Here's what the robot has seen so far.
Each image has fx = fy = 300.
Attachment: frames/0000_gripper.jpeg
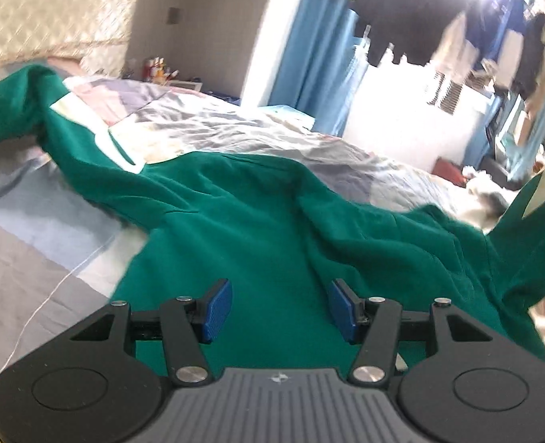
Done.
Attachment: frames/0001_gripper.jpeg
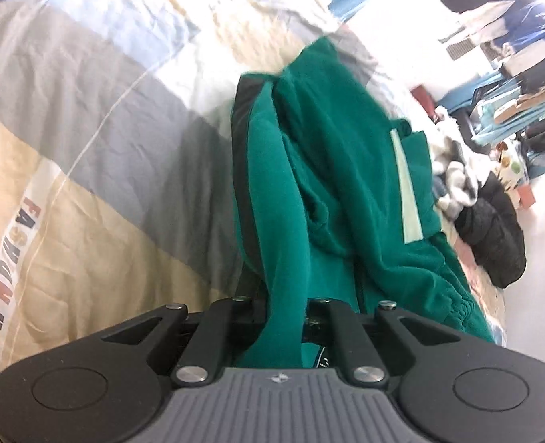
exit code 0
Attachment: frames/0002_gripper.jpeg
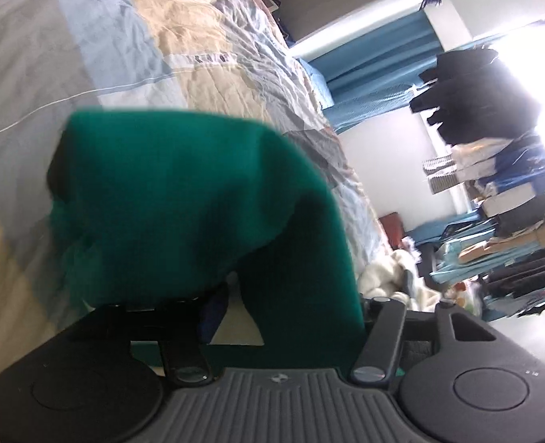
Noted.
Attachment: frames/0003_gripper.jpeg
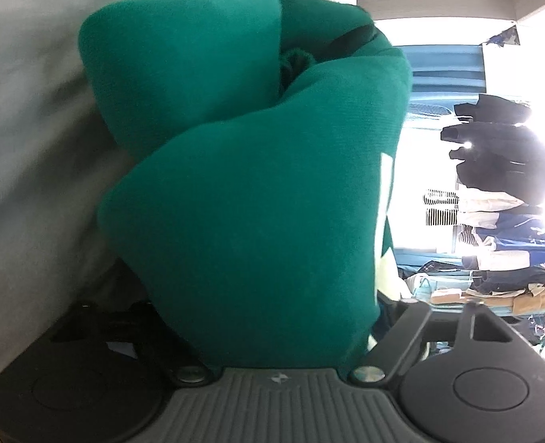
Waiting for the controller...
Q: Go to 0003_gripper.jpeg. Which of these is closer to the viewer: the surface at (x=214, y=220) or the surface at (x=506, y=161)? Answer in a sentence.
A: It looks like the surface at (x=214, y=220) is nearer.
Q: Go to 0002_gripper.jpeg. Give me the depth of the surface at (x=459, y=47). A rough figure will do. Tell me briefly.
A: Roughly 150 cm from the viewpoint.
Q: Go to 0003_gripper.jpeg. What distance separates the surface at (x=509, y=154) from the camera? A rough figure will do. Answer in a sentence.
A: I'd estimate 104 cm.
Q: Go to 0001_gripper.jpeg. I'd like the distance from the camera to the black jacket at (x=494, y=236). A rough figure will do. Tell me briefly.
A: Roughly 78 cm.
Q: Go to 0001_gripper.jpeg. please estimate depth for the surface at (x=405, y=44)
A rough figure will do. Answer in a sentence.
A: That's 187 cm.
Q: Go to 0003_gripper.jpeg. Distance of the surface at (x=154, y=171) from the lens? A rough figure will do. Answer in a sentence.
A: I'd say 7 cm.
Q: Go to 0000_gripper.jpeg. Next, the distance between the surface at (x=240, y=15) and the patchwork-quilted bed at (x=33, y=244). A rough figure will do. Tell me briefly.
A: Around 140 cm, point to point.
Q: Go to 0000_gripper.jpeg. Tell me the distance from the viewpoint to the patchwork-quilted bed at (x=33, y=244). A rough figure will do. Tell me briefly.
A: About 26 cm.
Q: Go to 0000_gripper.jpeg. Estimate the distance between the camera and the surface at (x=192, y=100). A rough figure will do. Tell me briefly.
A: Roughly 83 cm from the viewpoint.
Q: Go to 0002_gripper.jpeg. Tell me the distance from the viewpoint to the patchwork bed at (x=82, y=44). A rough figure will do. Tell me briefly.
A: 27 cm or so.
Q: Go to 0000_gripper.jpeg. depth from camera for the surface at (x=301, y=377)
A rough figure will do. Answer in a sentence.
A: Its depth is about 6 cm.
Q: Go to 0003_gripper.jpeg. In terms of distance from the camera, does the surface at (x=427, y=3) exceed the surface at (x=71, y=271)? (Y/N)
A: Y
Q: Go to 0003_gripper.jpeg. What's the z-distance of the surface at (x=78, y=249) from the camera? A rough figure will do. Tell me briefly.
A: Depth: 10 cm.
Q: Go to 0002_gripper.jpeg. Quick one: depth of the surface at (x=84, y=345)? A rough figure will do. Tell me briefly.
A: Depth: 6 cm.
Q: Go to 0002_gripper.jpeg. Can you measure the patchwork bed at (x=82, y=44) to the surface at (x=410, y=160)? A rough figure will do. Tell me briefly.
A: Somewhere around 232 cm.
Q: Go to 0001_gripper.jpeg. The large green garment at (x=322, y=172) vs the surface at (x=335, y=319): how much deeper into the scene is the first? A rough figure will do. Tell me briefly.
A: 30 cm.
